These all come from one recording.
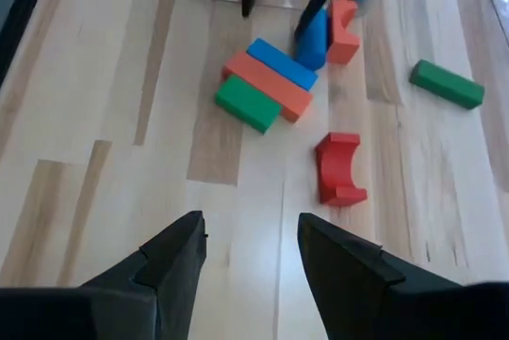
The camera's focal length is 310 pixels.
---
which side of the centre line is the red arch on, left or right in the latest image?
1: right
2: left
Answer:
1: right
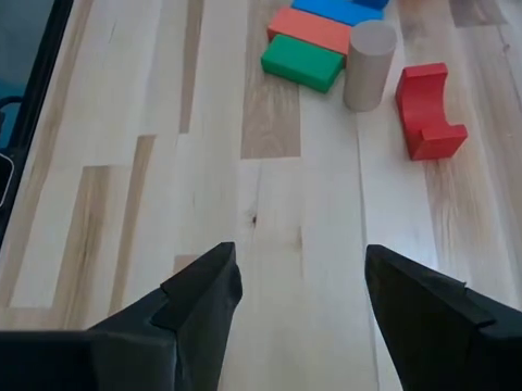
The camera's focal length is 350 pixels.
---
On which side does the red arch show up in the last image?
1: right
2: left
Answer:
1: right
